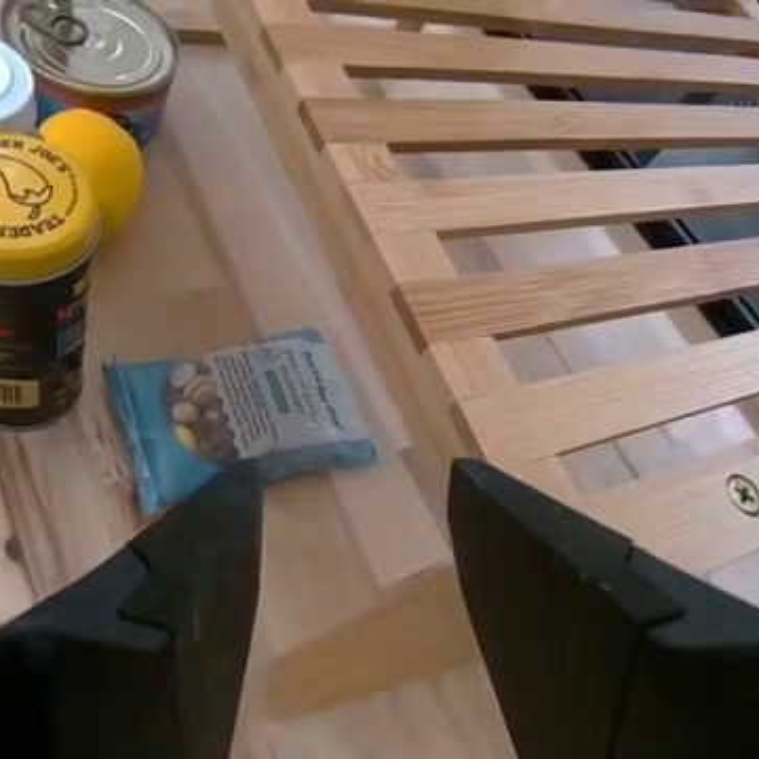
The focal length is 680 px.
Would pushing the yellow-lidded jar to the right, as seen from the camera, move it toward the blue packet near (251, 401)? yes
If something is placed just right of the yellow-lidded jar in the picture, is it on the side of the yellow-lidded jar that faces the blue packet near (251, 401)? yes
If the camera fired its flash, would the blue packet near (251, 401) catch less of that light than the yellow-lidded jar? yes
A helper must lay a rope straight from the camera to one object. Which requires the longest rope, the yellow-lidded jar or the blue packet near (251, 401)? the blue packet
